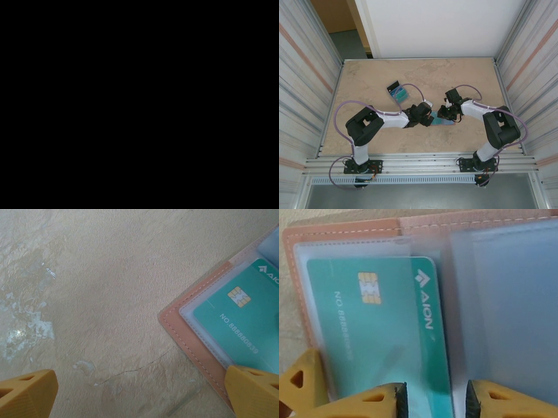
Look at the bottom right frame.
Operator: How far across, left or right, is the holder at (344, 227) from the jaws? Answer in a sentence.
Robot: Relative to the jaws, the side-to-side position of the holder at (344, 227) is 3.4 centimeters to the left.
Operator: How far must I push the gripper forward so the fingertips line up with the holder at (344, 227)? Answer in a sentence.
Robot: In the pointing direction, the distance still to close between the jaws and the holder at (344, 227) is 3.8 centimeters.
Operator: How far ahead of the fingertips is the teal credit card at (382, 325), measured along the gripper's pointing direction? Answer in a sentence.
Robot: Projected onto the approach axis, the distance from the fingertips to the teal credit card at (382, 325) comes to 1.8 centimeters.
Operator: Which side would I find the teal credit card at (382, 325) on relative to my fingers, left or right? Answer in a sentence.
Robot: To reach the teal credit card at (382, 325), the hand has to go left.
